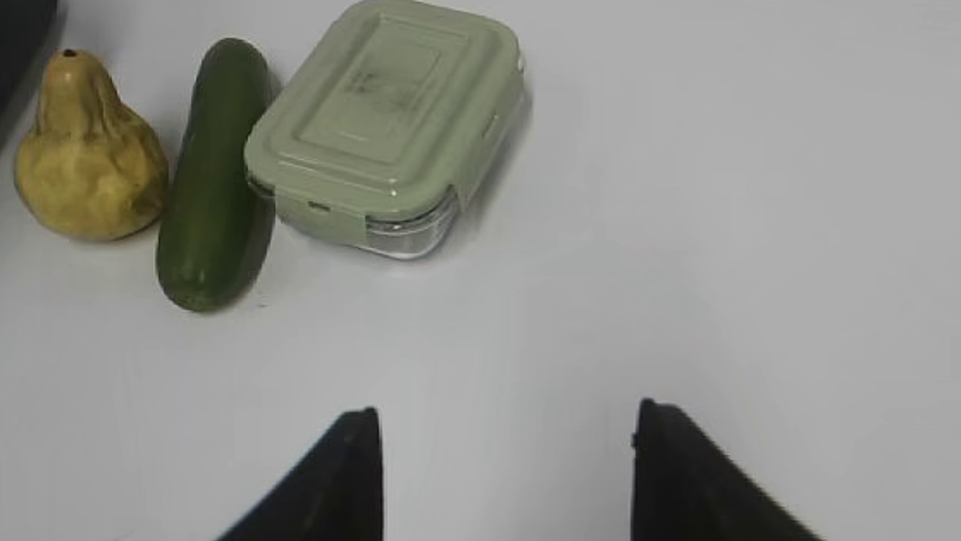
What's the lumpy yellow pear's width?

6.4 centimeters

Find the depth of the lumpy yellow pear.

38.7 centimeters

